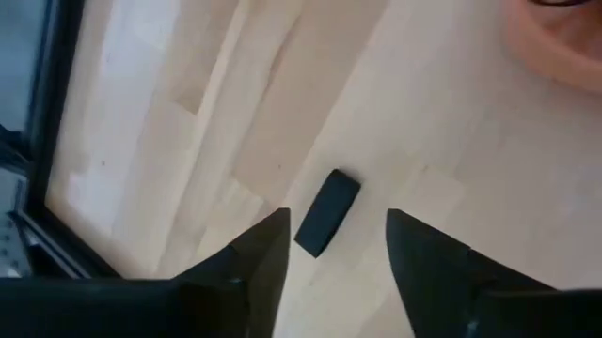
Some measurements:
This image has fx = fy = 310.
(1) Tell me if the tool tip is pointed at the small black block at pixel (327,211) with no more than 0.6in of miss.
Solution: no
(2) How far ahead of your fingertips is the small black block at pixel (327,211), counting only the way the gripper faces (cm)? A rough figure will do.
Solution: 8cm
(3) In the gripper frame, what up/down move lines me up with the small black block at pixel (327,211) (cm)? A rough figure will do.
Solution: down 4cm
